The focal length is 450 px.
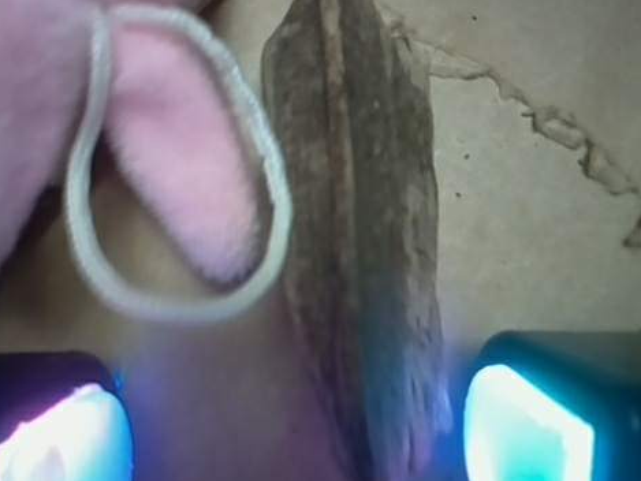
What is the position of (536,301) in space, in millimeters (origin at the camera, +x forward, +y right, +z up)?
(71, 33, -9)

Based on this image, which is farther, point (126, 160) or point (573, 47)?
point (573, 47)

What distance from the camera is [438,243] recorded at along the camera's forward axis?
0.070 m

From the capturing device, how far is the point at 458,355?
70 mm

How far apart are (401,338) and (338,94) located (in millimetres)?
31

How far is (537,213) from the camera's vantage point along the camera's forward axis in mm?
72

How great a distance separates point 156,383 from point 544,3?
0.086m

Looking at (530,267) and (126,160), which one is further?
(530,267)

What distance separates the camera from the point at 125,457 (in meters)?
0.062

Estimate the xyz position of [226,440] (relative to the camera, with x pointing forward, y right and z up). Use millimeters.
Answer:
(65, -14, -29)

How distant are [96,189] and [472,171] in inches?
2.26

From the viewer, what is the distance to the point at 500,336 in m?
0.068

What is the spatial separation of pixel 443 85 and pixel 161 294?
0.177 feet

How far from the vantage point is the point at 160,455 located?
0.064m

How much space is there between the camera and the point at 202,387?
2.57 inches

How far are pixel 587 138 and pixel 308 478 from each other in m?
0.068

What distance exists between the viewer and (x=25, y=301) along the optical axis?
63mm

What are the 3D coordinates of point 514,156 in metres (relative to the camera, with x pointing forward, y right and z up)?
(0.072, 0.030, 0.013)

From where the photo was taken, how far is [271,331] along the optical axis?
0.218 feet

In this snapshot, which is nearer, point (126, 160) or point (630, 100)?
point (126, 160)

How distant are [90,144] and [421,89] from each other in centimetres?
4.7
